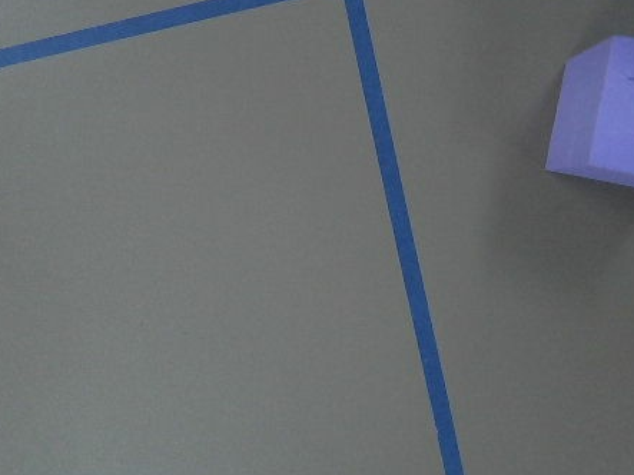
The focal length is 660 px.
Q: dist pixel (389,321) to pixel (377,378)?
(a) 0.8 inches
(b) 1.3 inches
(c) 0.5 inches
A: (b)
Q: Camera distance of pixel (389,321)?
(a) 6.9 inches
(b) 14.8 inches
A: (b)
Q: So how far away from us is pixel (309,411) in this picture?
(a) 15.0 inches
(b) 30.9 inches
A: (a)
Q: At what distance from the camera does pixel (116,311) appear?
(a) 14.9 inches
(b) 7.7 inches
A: (a)
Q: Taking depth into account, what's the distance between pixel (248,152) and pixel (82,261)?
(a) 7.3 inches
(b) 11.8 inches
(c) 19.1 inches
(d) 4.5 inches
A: (d)
